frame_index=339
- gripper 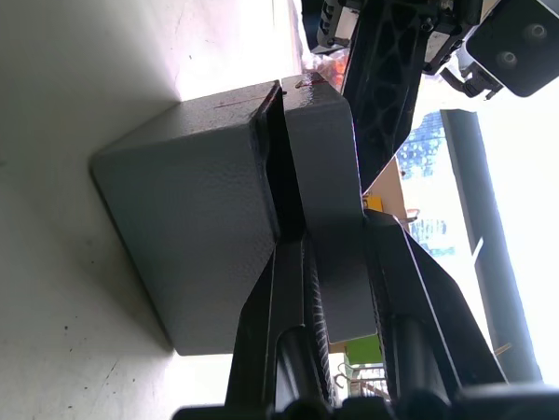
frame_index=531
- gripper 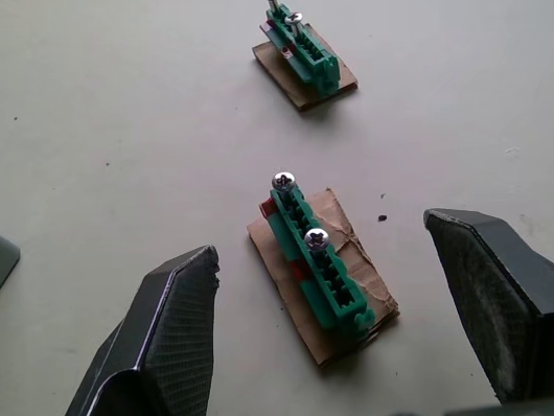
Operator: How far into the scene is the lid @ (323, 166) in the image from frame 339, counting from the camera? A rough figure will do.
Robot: 0.08 m.
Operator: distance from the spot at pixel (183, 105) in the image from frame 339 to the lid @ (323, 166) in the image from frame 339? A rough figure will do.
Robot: 0.08 m.
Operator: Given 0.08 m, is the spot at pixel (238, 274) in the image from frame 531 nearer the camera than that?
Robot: No.
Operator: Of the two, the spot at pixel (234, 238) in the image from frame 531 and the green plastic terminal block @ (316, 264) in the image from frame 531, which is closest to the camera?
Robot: The green plastic terminal block @ (316, 264) in the image from frame 531.
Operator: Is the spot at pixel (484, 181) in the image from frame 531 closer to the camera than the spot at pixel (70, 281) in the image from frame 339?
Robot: No.
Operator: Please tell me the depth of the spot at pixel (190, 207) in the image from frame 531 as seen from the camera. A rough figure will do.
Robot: 0.13 m.
